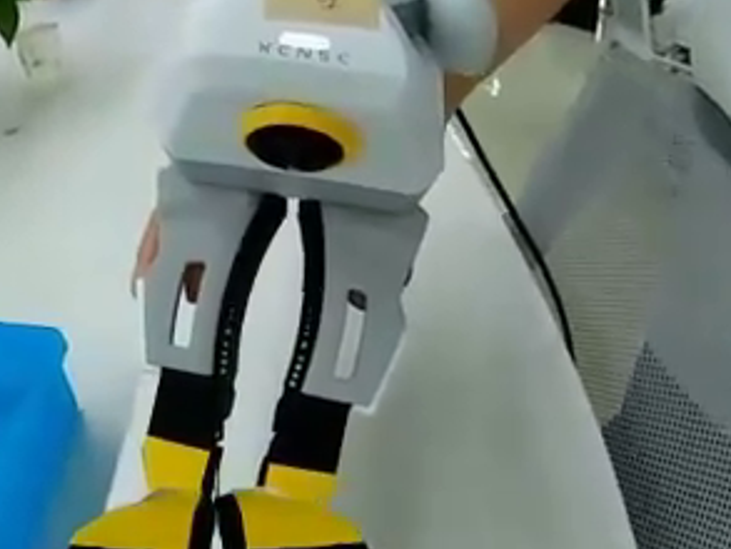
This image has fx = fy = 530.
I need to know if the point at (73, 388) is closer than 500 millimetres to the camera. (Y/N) Y
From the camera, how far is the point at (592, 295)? Roughly 346 millimetres.
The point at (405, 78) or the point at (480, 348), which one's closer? It looks like the point at (405, 78) is nearer.
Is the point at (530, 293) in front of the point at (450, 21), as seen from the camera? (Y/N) N
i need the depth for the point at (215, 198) Close to 156 millimetres.
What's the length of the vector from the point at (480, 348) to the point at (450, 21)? Roughly 218 millimetres in a straight line.
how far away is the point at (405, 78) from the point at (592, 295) Around 289 millimetres.
